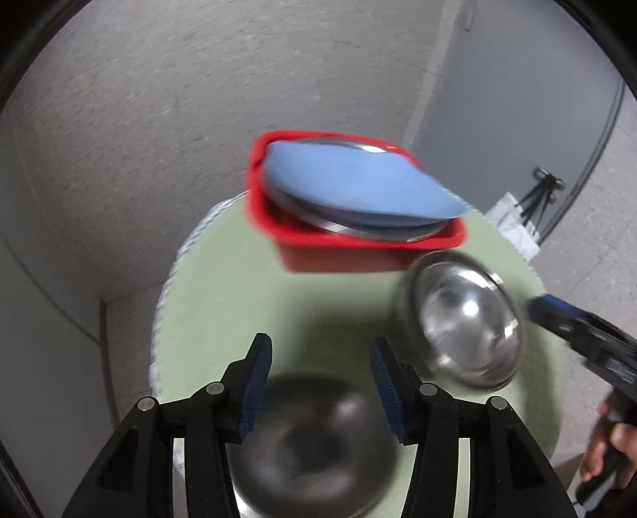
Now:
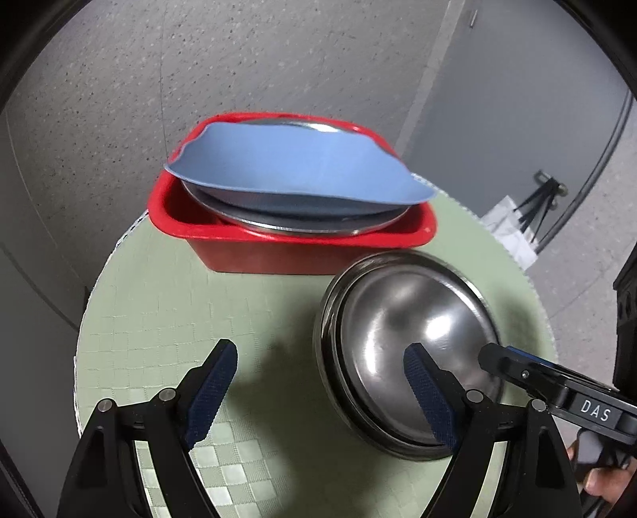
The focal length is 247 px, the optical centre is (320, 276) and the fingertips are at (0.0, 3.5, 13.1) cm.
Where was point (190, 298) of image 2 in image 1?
[271, 295]
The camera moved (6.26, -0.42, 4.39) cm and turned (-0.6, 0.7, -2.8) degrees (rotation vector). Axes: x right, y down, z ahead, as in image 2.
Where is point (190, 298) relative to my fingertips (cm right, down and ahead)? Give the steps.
Same point in image 1: (271, 295)
Lens distortion: too large to triangulate
Estimated depth ~ 19.0 cm
Right of the camera ~ -11.1 cm
Down from the camera ~ 1.8 cm
From the fingertips = (right, down, depth) - fingertips = (-11.1, 1.8, 19.0) - (0.0, 3.5, 13.1) = (-11.1, -1.7, 5.9) cm
Would the fingertips close on that exact spot? no
